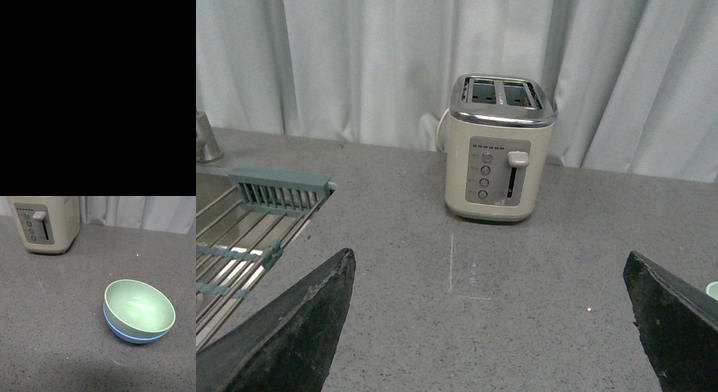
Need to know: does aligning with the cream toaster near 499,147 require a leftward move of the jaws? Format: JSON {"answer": false}
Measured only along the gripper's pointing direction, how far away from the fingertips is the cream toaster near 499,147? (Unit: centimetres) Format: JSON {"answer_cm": 34.9}
